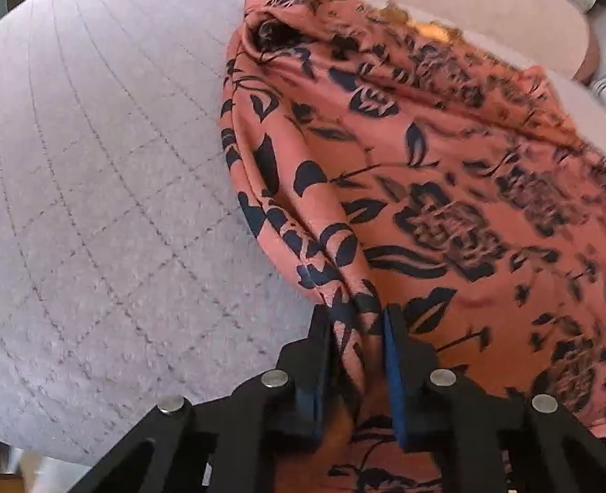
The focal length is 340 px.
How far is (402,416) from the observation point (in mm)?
70

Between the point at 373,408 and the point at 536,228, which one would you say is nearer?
the point at 373,408

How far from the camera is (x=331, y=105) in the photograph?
21.5cm

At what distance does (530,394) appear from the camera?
133 mm

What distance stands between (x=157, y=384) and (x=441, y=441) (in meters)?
0.101

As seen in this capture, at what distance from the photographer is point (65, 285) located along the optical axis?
0.124m

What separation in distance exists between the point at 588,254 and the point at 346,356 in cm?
22.7

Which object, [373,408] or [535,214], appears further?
[535,214]

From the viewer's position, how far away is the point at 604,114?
526 millimetres

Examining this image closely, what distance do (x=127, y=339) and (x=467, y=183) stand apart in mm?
210

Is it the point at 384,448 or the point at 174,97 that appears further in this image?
the point at 174,97

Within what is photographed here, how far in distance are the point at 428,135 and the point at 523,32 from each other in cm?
70.3

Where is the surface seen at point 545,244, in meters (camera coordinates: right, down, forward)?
(0.162, 0.001, 0.184)

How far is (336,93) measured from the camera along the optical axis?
0.218 metres

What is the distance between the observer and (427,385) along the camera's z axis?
7.3 centimetres

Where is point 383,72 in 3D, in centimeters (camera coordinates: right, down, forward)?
(6.1, -13.9, 23.7)

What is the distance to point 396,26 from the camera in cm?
30.1

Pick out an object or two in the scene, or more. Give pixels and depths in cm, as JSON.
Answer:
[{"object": "pale quilted bed", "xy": [69, 207], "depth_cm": 14.2}]
